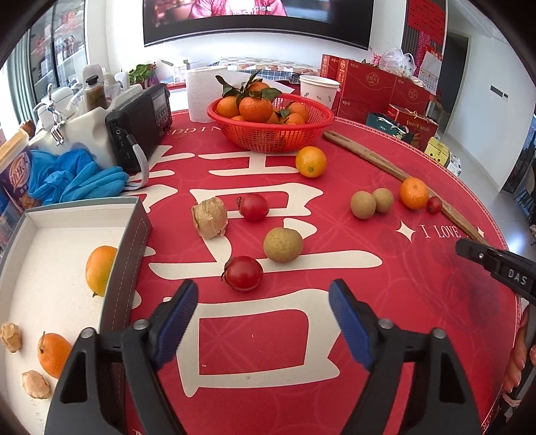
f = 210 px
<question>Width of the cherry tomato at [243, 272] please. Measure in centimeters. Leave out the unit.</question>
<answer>2.4</answer>
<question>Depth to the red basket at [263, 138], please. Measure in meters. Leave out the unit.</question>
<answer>0.211</answer>
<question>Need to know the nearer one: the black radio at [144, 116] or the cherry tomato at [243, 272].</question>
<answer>cherry tomato</answer>
